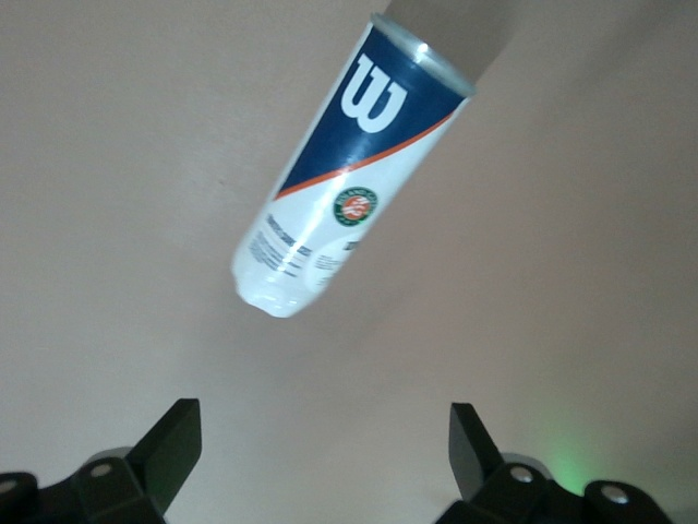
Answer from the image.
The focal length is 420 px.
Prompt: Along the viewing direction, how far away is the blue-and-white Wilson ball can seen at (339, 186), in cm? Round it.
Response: 26 centimeters

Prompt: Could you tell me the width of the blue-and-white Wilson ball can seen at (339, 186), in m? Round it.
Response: 0.07 meters

